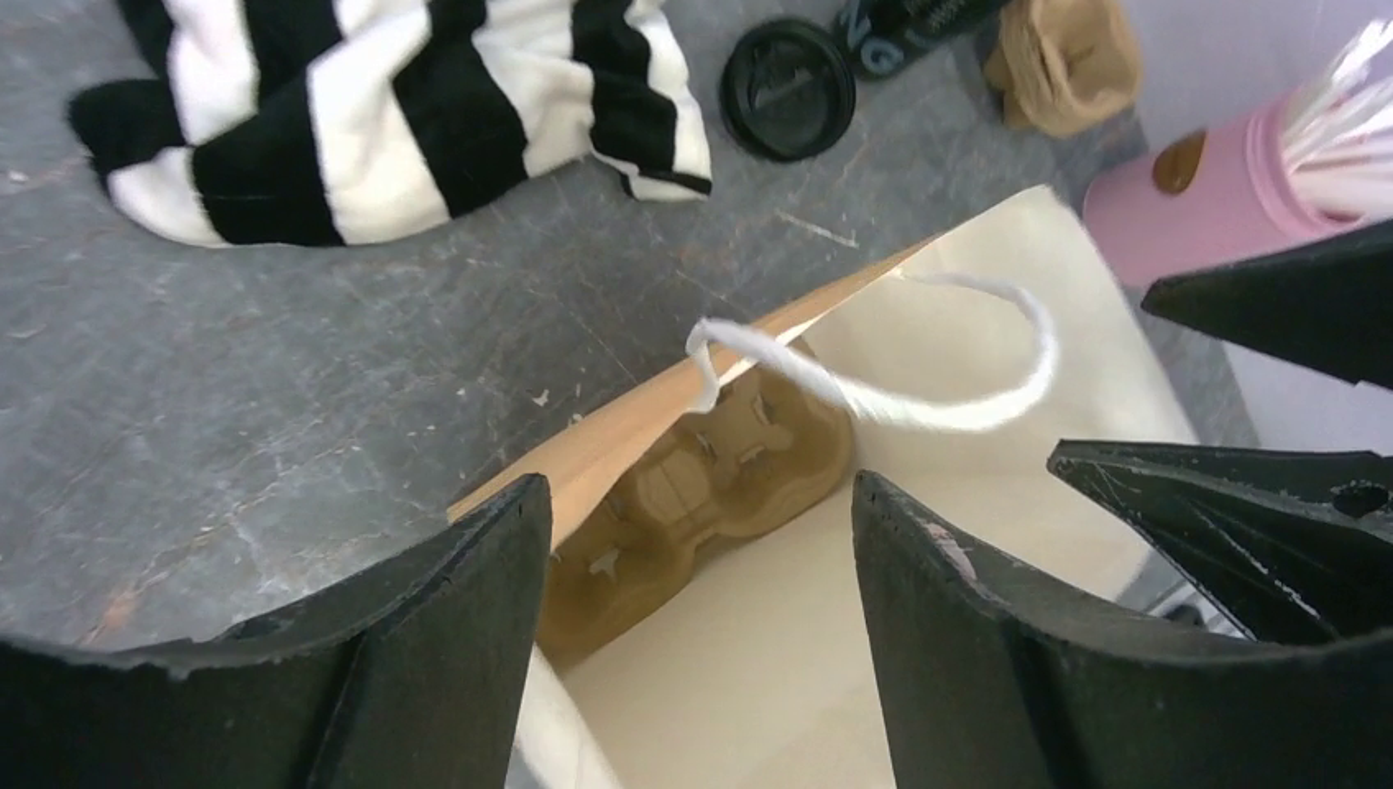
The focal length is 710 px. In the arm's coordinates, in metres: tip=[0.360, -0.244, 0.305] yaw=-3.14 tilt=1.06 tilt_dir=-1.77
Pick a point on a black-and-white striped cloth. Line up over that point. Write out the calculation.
Black-and-white striped cloth: pixel (340, 119)
Going straight down, the gripper lands at: (530, 495)
Gap right in the image ~ -0.106 m
Gap up in the image ~ 0.181 m
Image right, in the arm's axes = (cos(yaw), sin(yaw)) = (cos(-3.14), sin(-3.14)) = (-1.000, -0.002)
Image up, in the arm's axes = (-sin(yaw), cos(yaw)) = (0.002, -1.000)
Move = gap right * image right + gap up * image up = -0.106 * (-1.000, -0.002) + 0.181 * (0.002, -1.000) = (0.106, -0.181) m
New position = tip + move = (0.360, -0.244) + (0.106, -0.181) = (0.466, -0.425) m
Length of the move = sqrt(0.106**2 + (-0.181)**2) = 0.210 m
Already lined up (within 0.02 m)? 0.210 >= 0.02, so no
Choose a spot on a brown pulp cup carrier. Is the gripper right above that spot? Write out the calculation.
Brown pulp cup carrier: pixel (746, 461)
Going straight down, the gripper lands at: (530, 495)
Gap right in the image ~ 0.124 m
Gap up in the image ~ 0.021 m
Image right, in the arm's axes = (cos(yaw), sin(yaw)) = (cos(-3.14), sin(-3.14)) = (-1.000, -0.002)
Image up, in the arm's axes = (-sin(yaw), cos(yaw)) = (0.002, -1.000)
Move = gap right * image right + gap up * image up = 0.124 * (-1.000, -0.002) + 0.021 * (0.002, -1.000) = (-0.124, -0.021) m
New position = tip + move = (0.360, -0.244) + (-0.124, -0.021) = (0.236, -0.265) m
Length of the move = sqrt((-0.124)**2 + (-0.021)**2) = 0.126 m
Lined up (within 0.02 m)? 0.126 >= 0.02, so no
